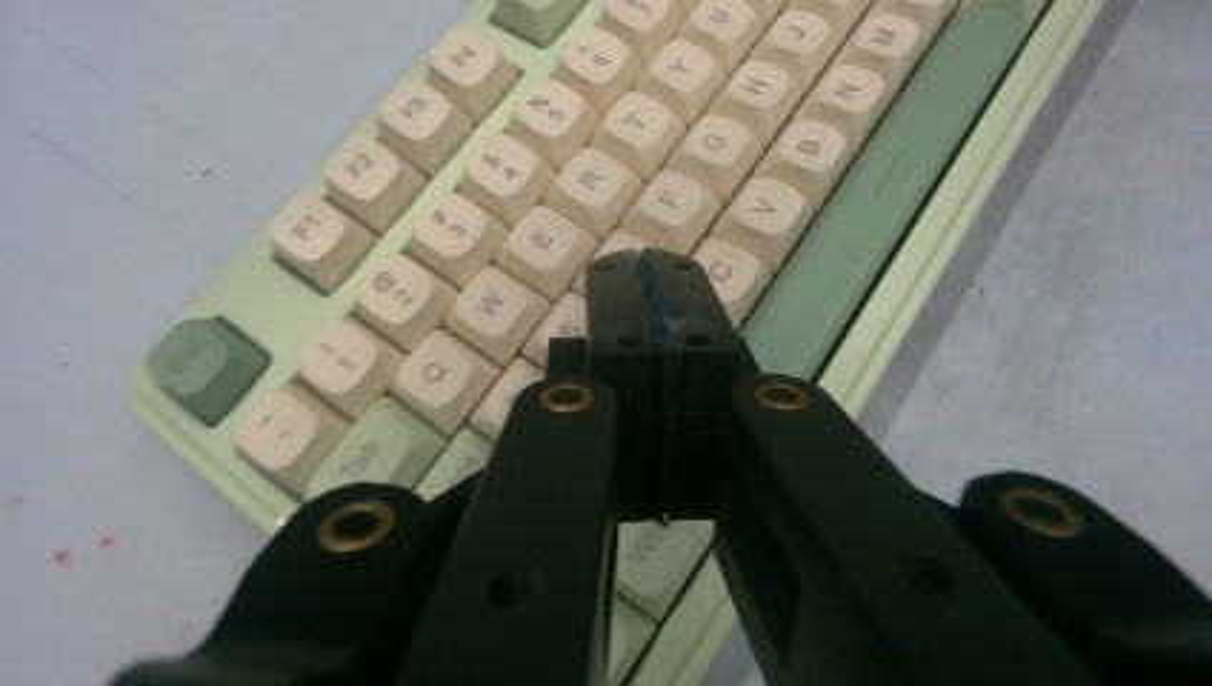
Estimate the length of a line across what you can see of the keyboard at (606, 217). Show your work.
Actual size ≈ 20.2 cm
Edge pixels: (195, 302), (1024, 131)
Size in pixels = √((1024 − 195)² + (302 − 131)²) = 846 px
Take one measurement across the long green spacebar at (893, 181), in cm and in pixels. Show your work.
Actual size ≈ 1.7 cm
Edge pixels: (859, 159), (924, 202)
Size in pixels = √((924 − 859)² + (202 − 159)²) = 78 px
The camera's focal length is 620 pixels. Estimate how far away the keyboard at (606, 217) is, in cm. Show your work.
Depth = focal length × actual size ÷ size in pixels = 620 × 20.2 ÷ 846 = 14.8 cm
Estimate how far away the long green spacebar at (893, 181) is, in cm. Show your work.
Depth = focal length × actual size ÷ size in pixels = 620 × 1.7 ÷ 78 = 13.5 cm
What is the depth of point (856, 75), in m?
0.15
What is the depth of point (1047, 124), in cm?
16.8
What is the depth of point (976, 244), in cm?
15.9
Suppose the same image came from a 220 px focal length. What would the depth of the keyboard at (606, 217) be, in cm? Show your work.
Depth = focal length × actual size ÷ size in pixels = 220 × 20.2 ÷ 846 = 5.3 cm
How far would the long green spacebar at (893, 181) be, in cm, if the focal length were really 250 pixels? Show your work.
Depth = focal length × actual size ÷ size in pixels = 250 × 1.7 ÷ 78 = 5.4 cm
